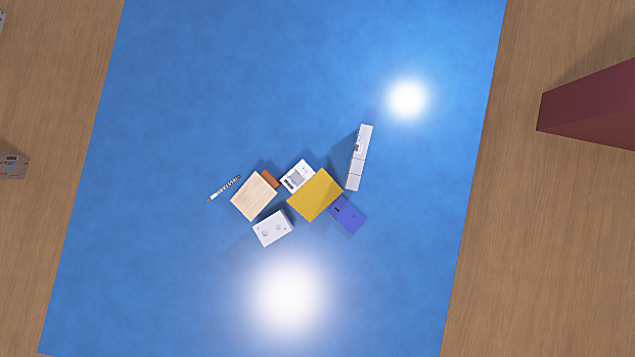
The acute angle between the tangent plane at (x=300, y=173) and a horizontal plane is 0°.
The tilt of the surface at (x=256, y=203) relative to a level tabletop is 32°.
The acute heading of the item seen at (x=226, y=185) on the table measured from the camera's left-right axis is 38°.
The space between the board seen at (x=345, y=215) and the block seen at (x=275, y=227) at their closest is 10.8 centimetres.
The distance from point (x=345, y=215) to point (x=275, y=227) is 20.2 centimetres.
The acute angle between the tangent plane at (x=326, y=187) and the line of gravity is 47°.
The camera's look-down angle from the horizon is 89°.
